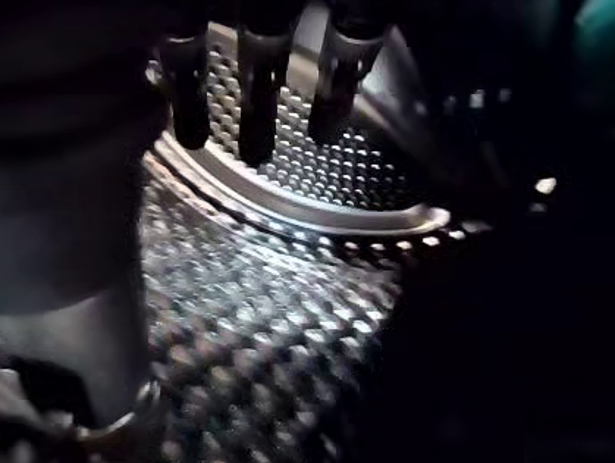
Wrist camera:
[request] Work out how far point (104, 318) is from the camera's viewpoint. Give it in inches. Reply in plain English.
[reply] Judging by eye, point (104, 318) is 2.5 inches from the camera.
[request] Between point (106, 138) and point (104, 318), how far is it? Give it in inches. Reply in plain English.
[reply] Between point (104, 318) and point (106, 138), the distance is 1.2 inches.
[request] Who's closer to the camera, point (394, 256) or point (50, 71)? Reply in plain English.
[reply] Of point (394, 256) and point (50, 71), the lower depth value goes to point (50, 71).
